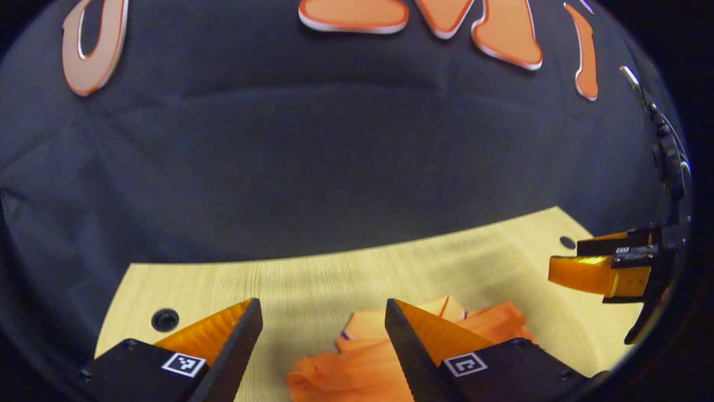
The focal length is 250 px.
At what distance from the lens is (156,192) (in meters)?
0.291

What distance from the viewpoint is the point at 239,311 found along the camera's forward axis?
11.4cm

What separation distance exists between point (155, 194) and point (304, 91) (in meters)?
0.296

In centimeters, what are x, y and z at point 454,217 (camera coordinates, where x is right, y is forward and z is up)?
(19.5, 45.6, -3.7)

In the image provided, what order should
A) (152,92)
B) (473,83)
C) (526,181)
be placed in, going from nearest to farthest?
(152,92) → (473,83) → (526,181)

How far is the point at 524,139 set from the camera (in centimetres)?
36.6

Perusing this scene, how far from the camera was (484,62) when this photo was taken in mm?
262

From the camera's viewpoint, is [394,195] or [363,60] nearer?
[363,60]

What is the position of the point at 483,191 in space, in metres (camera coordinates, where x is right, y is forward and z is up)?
(0.248, 0.433, 0.020)

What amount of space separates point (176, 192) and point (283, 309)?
263mm

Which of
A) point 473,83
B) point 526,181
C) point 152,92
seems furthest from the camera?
point 526,181

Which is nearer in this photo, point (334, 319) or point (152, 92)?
point (152, 92)

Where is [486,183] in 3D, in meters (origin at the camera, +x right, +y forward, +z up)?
(0.250, 0.423, 0.037)

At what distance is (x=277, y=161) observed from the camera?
12.16 inches

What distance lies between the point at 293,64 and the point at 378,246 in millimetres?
372

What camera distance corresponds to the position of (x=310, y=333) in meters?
0.288

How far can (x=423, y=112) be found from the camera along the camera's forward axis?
30.7 centimetres

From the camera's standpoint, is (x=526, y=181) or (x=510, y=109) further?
(x=526, y=181)

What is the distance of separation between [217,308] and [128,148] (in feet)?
1.043

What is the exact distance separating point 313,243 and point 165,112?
339 mm

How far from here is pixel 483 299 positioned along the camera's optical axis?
336 millimetres

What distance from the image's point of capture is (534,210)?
0.539 meters

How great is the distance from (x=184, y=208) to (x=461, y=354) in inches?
16.01
